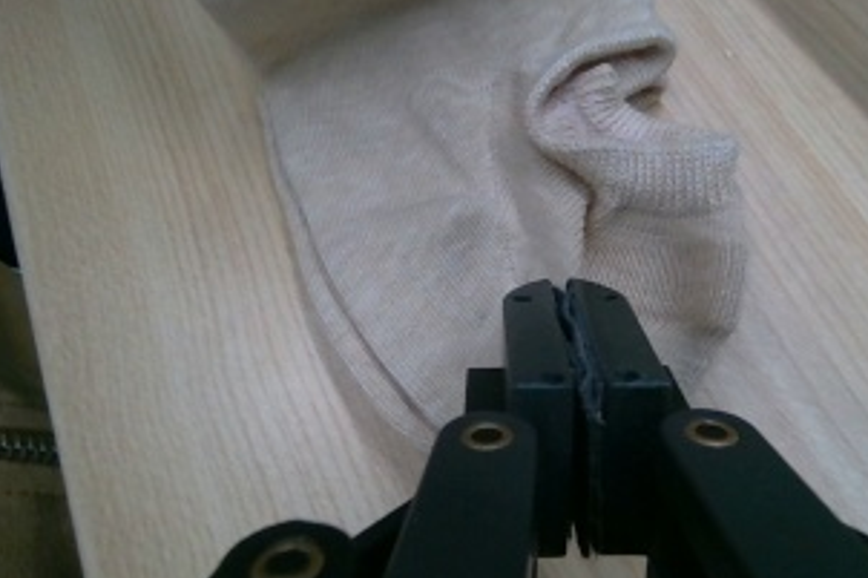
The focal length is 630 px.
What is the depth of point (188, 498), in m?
0.109
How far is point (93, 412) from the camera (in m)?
0.116
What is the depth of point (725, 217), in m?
0.104
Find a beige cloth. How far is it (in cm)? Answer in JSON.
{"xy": [481, 171], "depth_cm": 11.8}
